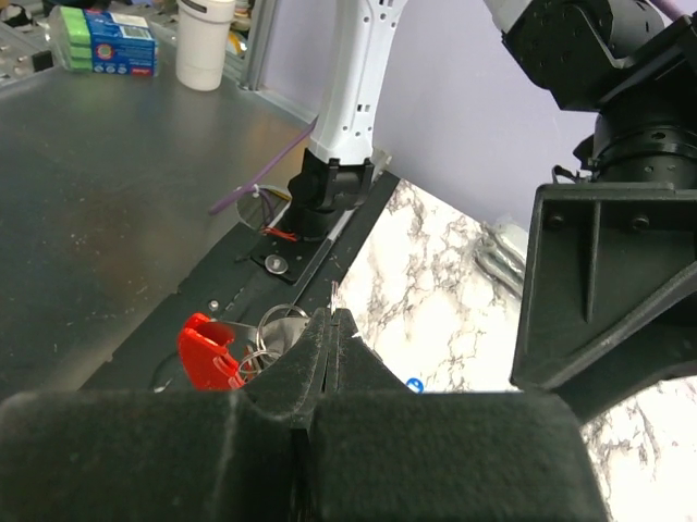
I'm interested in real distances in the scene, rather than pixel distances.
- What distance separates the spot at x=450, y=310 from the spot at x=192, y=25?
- Estimated: 23.1 in.
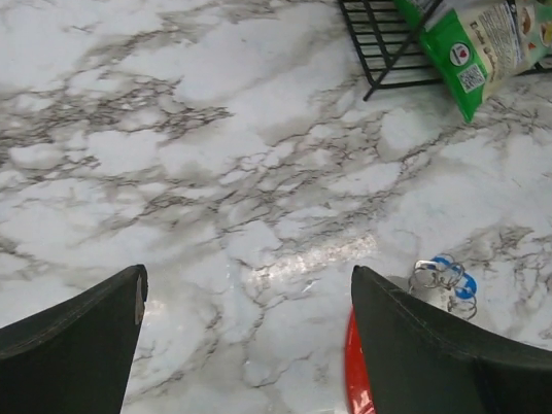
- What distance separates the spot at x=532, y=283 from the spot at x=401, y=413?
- Estimated: 13.7 in.
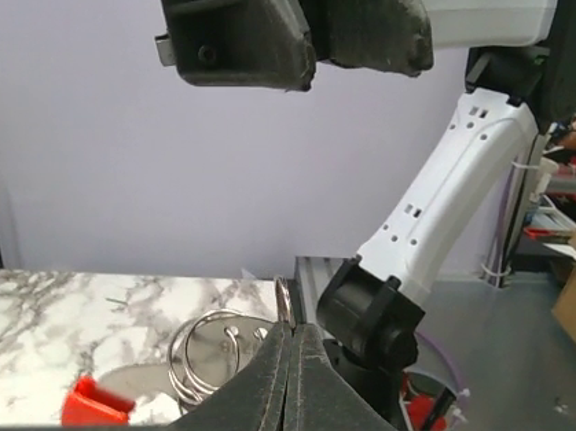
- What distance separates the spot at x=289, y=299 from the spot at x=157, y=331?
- Estimated: 7.1 in.
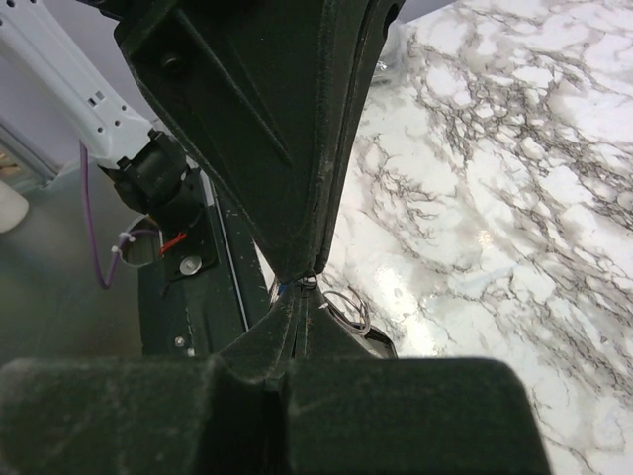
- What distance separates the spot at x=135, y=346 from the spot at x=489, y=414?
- Estimated: 19.6 in.
